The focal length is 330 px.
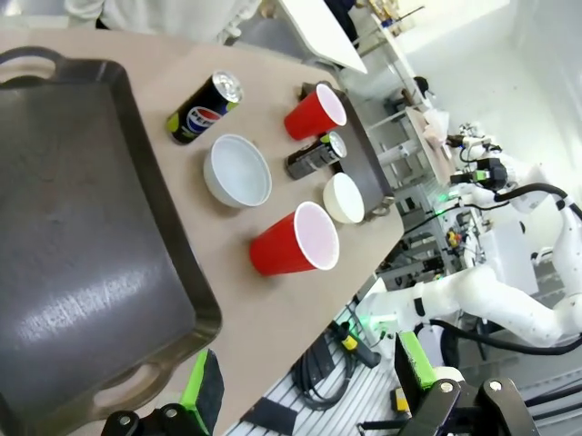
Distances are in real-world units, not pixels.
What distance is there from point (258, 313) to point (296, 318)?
8.4cm

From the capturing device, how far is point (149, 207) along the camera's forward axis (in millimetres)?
375

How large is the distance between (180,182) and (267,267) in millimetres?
172

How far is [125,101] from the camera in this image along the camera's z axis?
37.5 cm

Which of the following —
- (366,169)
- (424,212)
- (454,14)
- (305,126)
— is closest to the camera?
(305,126)

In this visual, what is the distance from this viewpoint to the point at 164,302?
352 mm

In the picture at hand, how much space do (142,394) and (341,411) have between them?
62.3 centimetres

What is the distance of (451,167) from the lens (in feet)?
8.584

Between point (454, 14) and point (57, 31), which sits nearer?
point (57, 31)

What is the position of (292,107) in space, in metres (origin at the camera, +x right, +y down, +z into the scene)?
(0.004, -0.271, 0.743)

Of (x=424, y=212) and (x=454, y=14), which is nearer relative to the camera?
(x=424, y=212)

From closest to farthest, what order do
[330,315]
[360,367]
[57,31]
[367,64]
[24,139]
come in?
1. [24,139]
2. [57,31]
3. [330,315]
4. [360,367]
5. [367,64]

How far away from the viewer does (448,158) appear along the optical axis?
2617 millimetres

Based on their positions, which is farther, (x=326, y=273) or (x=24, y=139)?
(x=326, y=273)

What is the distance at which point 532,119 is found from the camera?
324.6cm

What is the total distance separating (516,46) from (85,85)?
475.5cm

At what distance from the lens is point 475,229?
9.770 feet

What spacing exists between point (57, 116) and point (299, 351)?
0.476 m

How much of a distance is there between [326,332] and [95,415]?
625 millimetres

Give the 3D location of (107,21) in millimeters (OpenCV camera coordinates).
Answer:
(-359, -396, 489)

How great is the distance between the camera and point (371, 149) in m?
0.998

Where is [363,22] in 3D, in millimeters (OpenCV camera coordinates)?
(871, -2414, 3390)

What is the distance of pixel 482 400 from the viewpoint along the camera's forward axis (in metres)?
0.079
